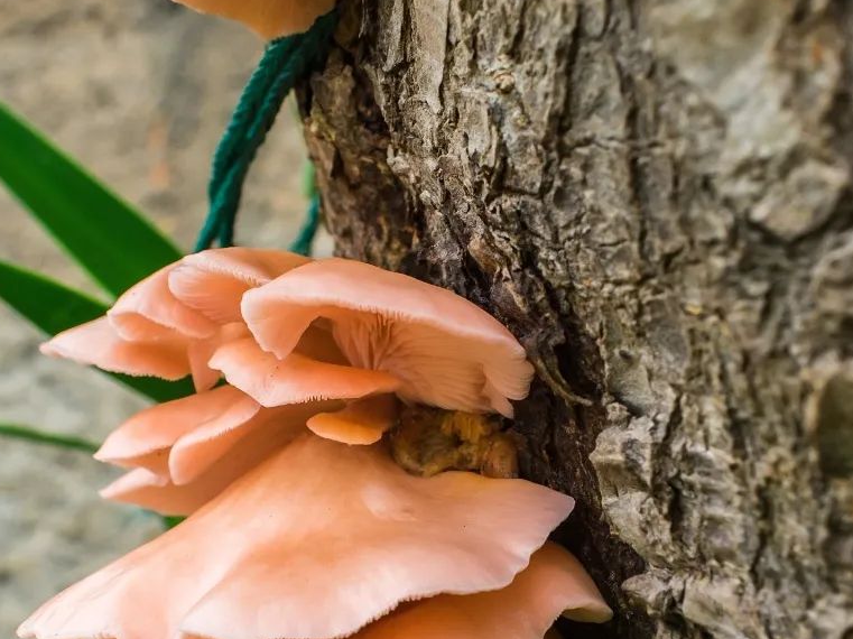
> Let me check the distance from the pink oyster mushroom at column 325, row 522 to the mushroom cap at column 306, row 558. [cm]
~1.2 cm
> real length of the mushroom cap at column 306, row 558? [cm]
~11.6 cm
